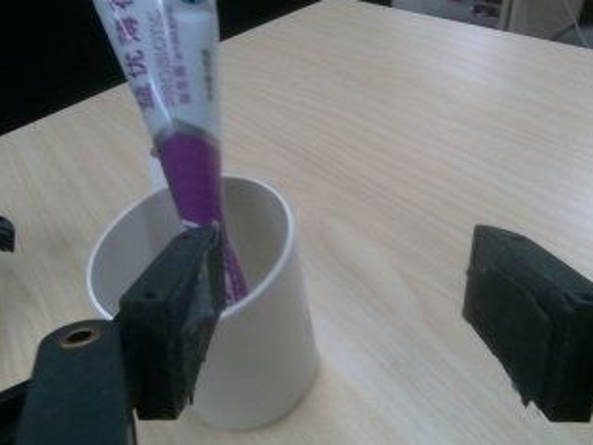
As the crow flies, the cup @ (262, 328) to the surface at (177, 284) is 75 millimetres.
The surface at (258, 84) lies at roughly 449 millimetres from the camera.
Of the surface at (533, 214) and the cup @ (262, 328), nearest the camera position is the cup @ (262, 328).
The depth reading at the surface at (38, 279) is 292 millimetres.
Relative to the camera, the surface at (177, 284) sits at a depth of 72 millimetres.
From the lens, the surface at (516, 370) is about 78 millimetres away.
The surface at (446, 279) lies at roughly 237 millimetres from the camera.
